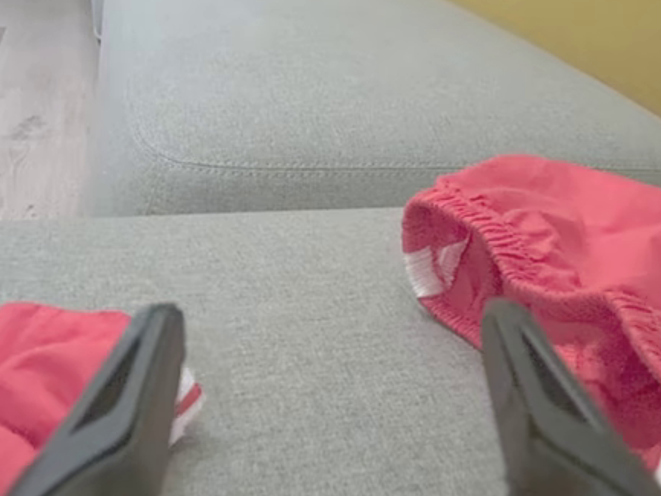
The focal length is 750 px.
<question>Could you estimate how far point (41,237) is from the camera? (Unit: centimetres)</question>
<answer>~35 centimetres.</answer>
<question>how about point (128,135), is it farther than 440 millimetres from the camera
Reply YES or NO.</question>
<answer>YES.</answer>
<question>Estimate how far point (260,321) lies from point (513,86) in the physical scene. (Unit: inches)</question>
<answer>~20 inches.</answer>
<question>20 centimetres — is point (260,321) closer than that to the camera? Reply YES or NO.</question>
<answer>NO.</answer>
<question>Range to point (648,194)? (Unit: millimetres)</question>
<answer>~392 millimetres.</answer>
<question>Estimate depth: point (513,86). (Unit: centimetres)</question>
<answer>~72 centimetres.</answer>
